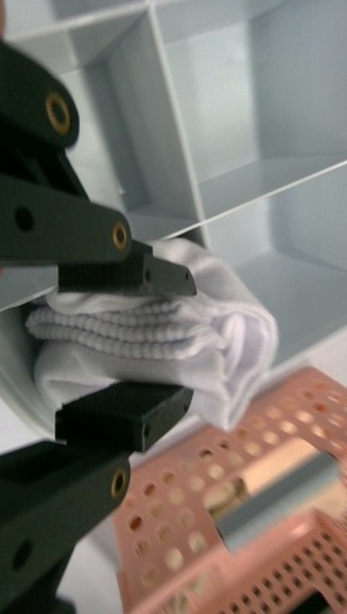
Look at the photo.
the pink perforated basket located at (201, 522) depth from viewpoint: 181 mm
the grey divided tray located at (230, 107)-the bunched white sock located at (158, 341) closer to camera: The bunched white sock
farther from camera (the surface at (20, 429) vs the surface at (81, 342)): The surface at (20, 429)
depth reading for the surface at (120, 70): 115 mm
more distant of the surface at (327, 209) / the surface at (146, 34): The surface at (327, 209)
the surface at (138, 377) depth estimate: 96 mm
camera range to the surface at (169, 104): 96 mm
